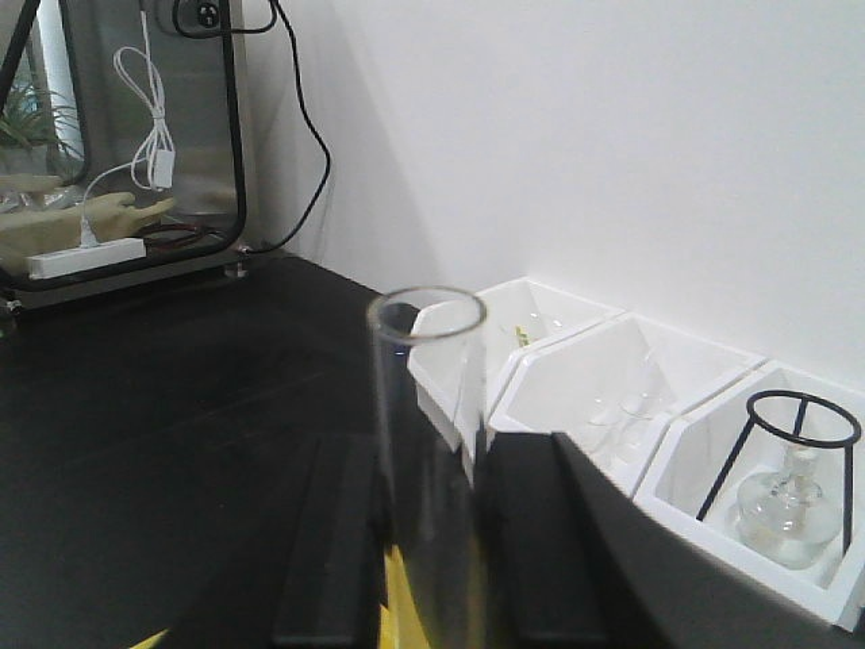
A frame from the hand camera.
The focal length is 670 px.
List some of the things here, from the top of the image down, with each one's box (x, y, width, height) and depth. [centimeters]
white coiled cable: [81, 9, 93, 238], 104.8 cm
white power strip: [27, 238, 119, 42], 102.4 cm
white plastic bin: [408, 277, 214, 172], 85.7 cm
white plastic bin: [491, 314, 273, 182], 75.1 cm
white plastic bin: [634, 362, 231, 268], 55.1 cm
clear glass flask: [738, 443, 105, 126], 54.9 cm

